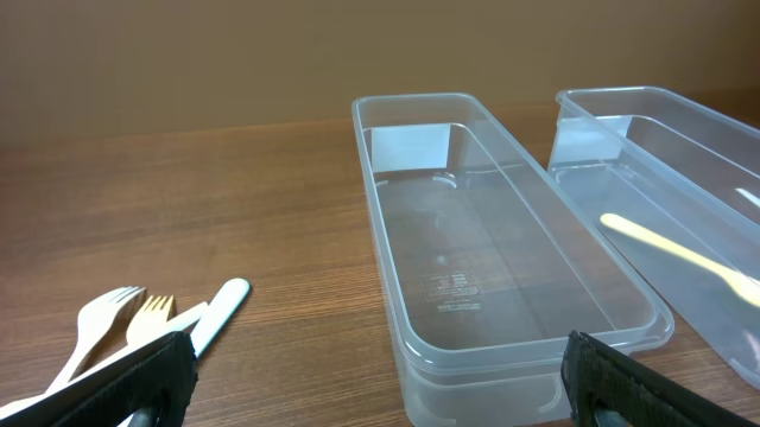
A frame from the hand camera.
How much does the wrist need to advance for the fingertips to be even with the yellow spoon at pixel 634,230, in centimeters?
22.8 centimeters forward.

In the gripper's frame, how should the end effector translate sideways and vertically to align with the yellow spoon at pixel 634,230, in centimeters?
The gripper should go 22.6 centimeters right and 9.0 centimeters down.

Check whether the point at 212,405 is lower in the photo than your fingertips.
Yes.

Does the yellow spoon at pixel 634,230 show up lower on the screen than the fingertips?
No.

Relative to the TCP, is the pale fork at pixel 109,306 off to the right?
no

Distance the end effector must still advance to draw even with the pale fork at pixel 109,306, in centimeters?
Close to 16.0 centimeters.

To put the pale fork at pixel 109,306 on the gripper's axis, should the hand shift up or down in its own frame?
To aim directly at the pale fork at pixel 109,306, the end effector must shift, in its own frame, down.

